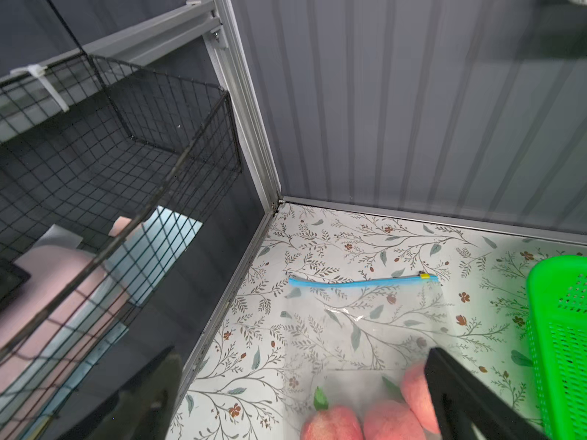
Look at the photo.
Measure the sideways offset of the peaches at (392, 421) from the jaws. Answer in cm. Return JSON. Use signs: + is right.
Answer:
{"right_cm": 10}
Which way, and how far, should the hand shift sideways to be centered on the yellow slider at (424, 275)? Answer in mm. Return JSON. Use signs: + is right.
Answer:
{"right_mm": 214}
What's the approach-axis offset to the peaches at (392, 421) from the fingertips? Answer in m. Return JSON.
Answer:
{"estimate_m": 0.09}
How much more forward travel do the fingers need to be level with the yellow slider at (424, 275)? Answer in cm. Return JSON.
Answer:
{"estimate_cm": 29}
